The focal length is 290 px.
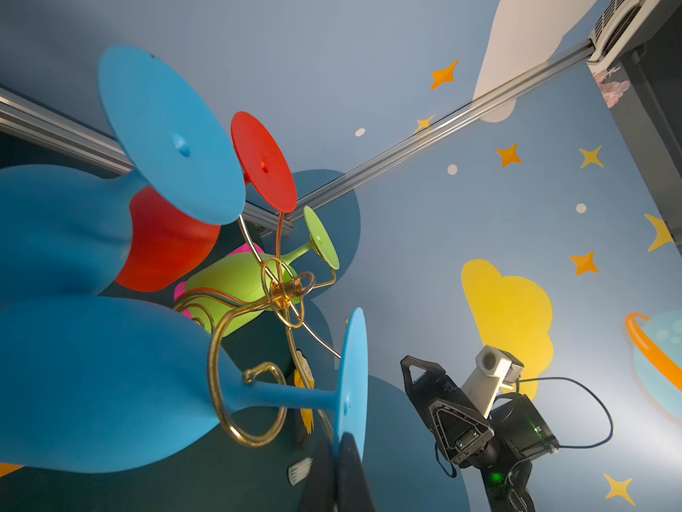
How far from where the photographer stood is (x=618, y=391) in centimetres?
65.5

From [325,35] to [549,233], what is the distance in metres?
0.650

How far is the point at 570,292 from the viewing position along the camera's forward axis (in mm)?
697

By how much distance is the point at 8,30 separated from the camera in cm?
29.8

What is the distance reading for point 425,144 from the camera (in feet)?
2.635

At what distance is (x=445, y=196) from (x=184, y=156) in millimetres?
759

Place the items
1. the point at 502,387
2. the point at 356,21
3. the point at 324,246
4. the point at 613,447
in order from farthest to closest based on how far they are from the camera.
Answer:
the point at 613,447, the point at 356,21, the point at 502,387, the point at 324,246

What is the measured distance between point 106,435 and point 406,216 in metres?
0.791

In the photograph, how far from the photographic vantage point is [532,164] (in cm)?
73.8

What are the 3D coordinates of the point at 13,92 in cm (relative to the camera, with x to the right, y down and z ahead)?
(-38.8, -18.1, 34.7)

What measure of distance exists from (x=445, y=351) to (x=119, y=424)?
788mm

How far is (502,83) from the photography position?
2.394 ft

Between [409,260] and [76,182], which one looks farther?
[409,260]

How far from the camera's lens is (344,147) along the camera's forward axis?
72.4 cm

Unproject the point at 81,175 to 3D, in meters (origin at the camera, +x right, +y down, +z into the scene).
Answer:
(-0.144, -0.041, 0.159)

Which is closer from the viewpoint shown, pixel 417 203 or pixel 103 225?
pixel 103 225

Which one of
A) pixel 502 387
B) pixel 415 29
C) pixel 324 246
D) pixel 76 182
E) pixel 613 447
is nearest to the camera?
pixel 76 182

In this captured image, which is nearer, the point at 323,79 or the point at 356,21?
the point at 356,21

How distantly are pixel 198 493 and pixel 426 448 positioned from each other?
1.973ft

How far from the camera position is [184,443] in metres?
0.112

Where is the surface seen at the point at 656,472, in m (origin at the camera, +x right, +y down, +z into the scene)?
(0.706, 0.450, 0.623)

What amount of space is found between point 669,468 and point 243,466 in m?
0.918

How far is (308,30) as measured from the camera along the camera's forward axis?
0.417 meters
